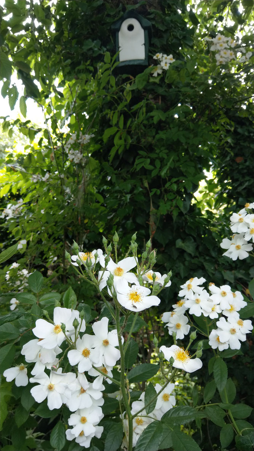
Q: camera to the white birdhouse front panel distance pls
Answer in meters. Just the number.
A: 2.0
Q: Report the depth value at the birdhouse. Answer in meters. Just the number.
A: 2.0
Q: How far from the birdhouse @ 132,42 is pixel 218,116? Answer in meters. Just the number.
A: 0.6
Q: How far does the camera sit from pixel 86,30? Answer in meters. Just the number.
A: 2.1
